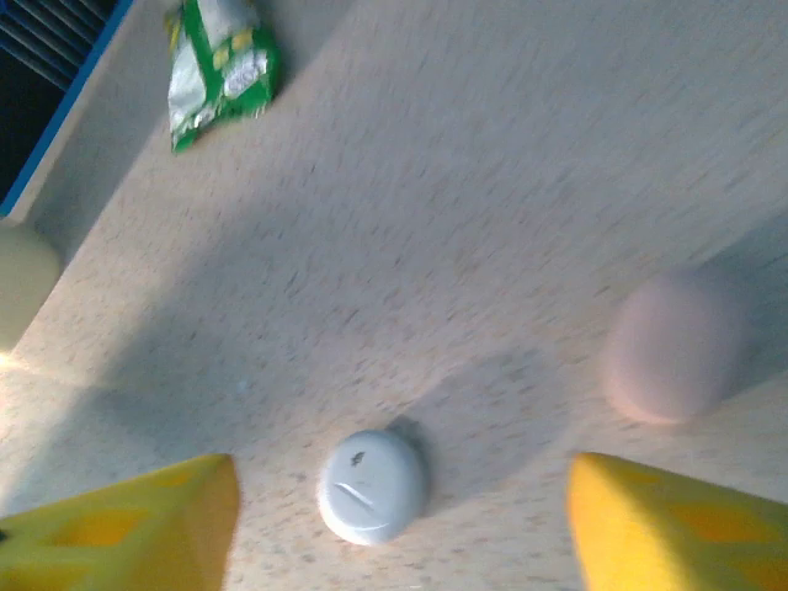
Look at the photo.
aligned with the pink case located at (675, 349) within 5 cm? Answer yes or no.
No.
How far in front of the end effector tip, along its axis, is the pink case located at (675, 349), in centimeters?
7.8 cm.
